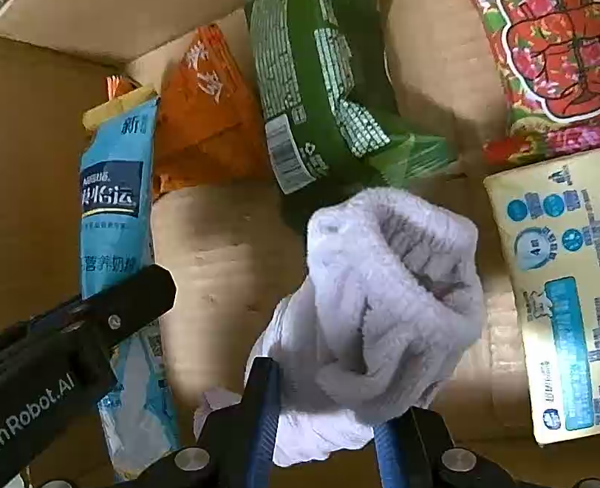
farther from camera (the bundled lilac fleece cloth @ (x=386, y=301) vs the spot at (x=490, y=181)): the spot at (x=490, y=181)
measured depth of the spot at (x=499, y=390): 17.7 centimetres
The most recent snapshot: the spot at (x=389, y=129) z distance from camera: 16.1 centimetres
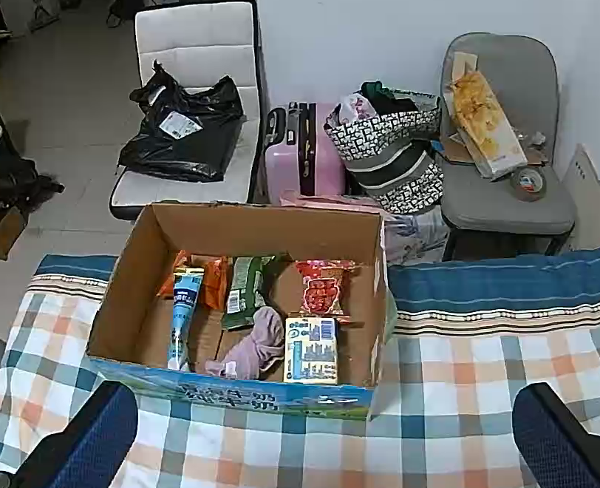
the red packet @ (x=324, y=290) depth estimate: 61.3 centimetres
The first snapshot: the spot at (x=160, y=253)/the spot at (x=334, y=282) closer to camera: the spot at (x=334, y=282)
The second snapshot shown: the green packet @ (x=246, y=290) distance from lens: 60.4 centimetres
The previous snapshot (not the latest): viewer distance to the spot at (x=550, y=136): 13.6 centimetres
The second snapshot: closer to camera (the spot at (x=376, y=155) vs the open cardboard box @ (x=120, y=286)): the open cardboard box @ (x=120, y=286)
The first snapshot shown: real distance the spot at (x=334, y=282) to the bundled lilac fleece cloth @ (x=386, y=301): 1.2 centimetres
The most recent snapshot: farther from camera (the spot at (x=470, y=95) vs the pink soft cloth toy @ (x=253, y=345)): the spot at (x=470, y=95)
